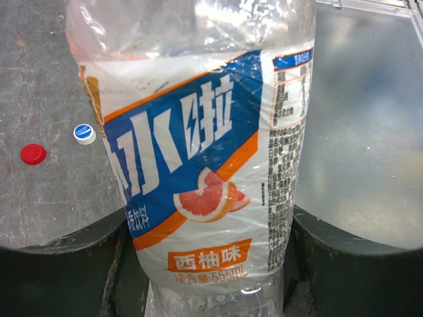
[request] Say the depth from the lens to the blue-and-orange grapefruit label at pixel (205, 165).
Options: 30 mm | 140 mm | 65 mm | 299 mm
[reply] 65 mm
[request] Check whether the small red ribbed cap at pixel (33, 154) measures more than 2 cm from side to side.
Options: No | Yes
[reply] Yes
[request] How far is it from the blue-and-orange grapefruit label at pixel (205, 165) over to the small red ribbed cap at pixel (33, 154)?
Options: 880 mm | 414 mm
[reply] 414 mm
